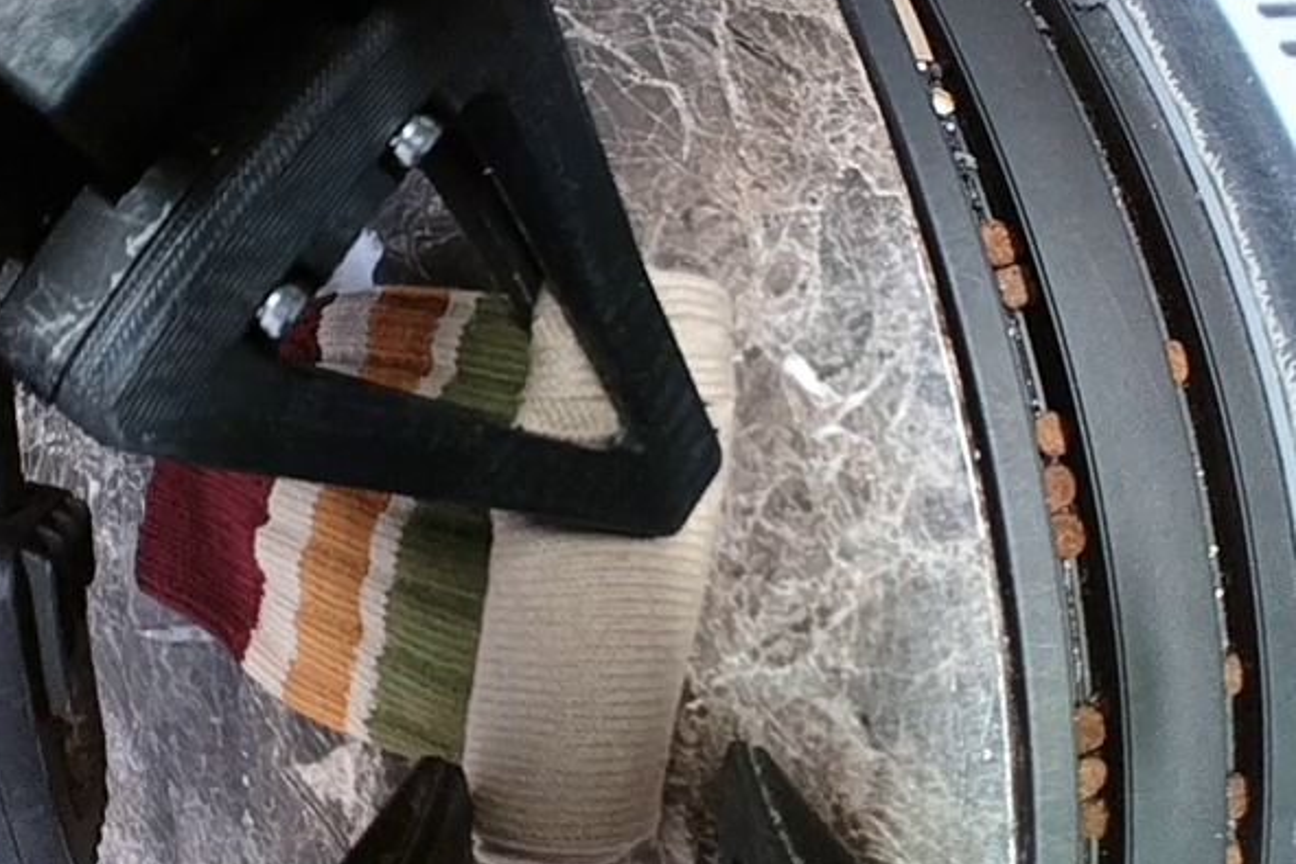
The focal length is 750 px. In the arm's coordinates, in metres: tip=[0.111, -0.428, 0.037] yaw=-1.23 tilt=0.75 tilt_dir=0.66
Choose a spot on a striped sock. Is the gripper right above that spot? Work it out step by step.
Striped sock: pixel (574, 624)
Where the gripper would land: (606, 768)
Offset right in the picture ≈ -0.003 m
Offset up in the picture ≈ 0.020 m
Picture right, in the arm's axes = (cos(yaw), sin(yaw)) = (cos(-1.23), sin(-1.23)) = (0.334, -0.942)
Picture up, in the arm's axes = (-sin(yaw), cos(yaw)) = (0.942, 0.334)
Move = offset right × picture right + offset up × picture up = -0.003 × (0.334, -0.942) + 0.020 × (0.942, 0.334) = (0.018, 0.010) m
Goal = tip + move = (0.111, -0.428) + (0.018, 0.010) = (0.129, -0.418) m
Length of the move = √(0.018² + 0.010²) = 0.021 m
Lined up (within 0.02 m)? 0.021 ≥ 0.02, so no
